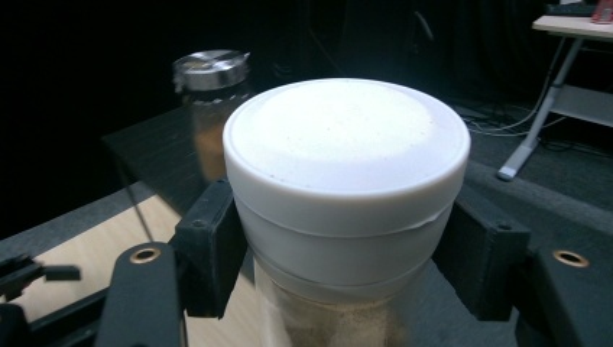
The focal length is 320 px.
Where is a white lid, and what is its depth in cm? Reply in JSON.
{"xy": [346, 148], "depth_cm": 6.7}
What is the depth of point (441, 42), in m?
2.015
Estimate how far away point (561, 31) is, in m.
1.211
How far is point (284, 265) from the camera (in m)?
0.072
